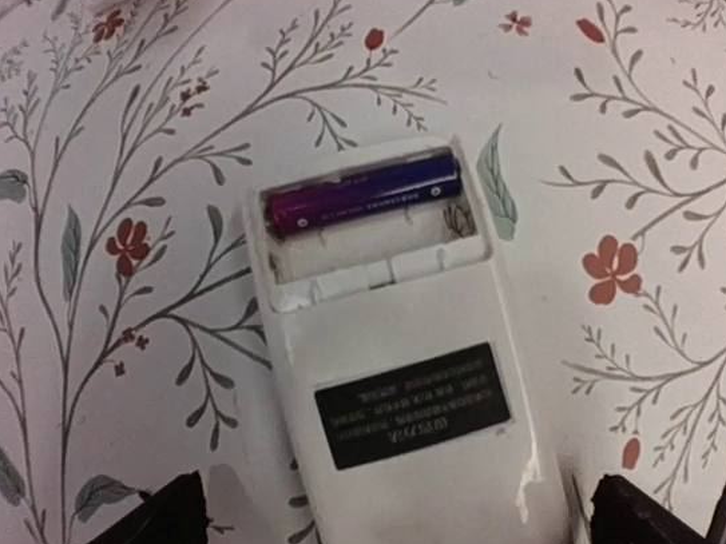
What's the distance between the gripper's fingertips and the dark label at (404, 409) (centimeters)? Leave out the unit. 2.6
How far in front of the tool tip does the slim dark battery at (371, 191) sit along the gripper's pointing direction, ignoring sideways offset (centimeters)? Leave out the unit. 3.6
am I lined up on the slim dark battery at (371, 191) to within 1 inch No.
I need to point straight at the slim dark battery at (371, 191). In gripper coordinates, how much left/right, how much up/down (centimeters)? left 0.7, up 6.1
